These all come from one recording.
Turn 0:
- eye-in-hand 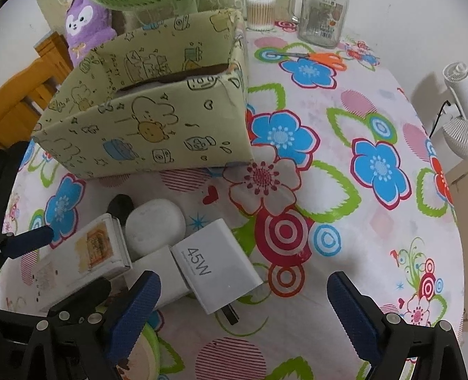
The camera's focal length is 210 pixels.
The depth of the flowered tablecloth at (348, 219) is seventeen centimetres.
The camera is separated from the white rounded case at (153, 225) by sixteen centimetres.
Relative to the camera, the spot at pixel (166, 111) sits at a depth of twelve centimetres.
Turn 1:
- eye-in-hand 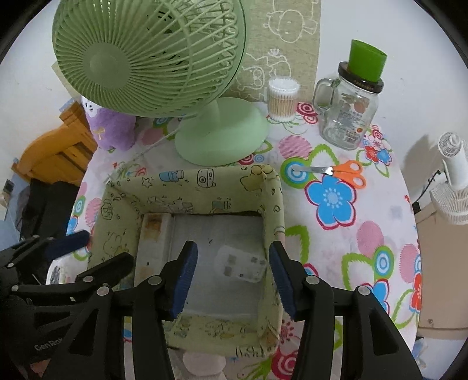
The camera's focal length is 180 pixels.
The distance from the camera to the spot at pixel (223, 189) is seventeen centimetres.
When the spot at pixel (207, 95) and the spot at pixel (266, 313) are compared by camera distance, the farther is the spot at pixel (207, 95).
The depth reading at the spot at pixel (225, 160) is twenty-eight centimetres.
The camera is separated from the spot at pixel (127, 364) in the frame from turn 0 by eleven centimetres.
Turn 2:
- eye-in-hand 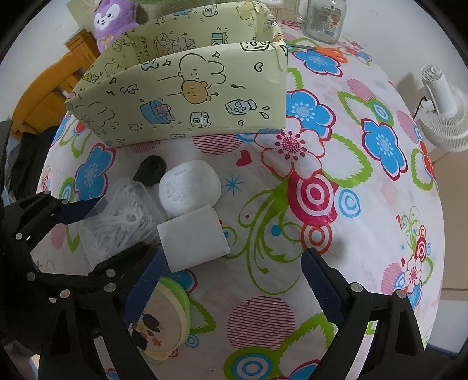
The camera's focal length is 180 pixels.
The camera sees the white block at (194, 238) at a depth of twelve centimetres.
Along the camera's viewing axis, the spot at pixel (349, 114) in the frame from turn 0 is twenty-two centimetres out.
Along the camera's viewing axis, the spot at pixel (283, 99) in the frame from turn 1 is twenty-six centimetres out.
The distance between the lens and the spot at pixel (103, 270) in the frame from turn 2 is nine centimetres.
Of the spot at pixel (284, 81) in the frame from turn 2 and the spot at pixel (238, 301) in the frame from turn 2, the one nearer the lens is the spot at pixel (284, 81) in the frame from turn 2.
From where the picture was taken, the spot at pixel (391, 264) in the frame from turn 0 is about fourteen centimetres away.
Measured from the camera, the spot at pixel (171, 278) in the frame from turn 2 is fourteen centimetres away.
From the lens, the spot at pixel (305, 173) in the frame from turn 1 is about twenty-six centimetres away.
